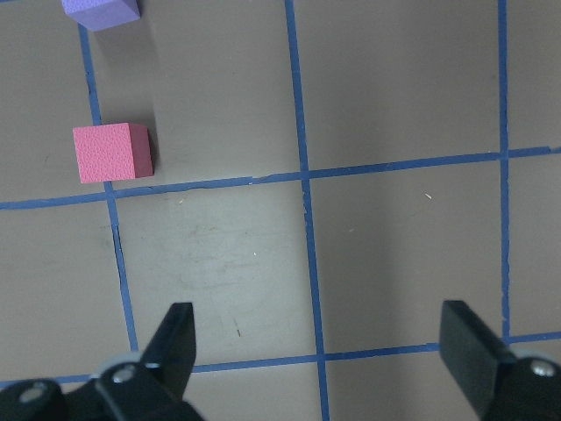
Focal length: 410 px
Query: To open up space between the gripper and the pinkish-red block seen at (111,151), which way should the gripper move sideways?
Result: right
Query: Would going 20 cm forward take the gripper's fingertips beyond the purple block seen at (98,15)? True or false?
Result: false
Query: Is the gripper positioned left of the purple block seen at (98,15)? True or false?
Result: false
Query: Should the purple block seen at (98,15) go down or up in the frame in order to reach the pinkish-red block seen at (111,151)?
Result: down
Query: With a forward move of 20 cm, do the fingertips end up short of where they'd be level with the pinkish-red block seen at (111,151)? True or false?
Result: true
